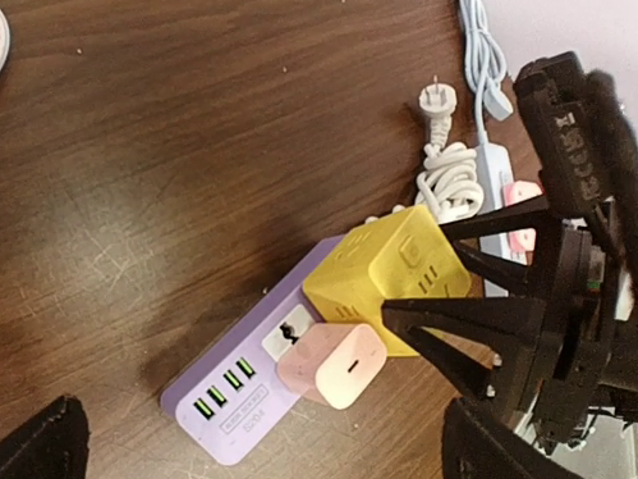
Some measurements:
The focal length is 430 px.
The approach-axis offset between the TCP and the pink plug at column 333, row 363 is 8 centimeters.
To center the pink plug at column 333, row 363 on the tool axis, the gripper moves 3 centimeters right and 6 centimeters down.
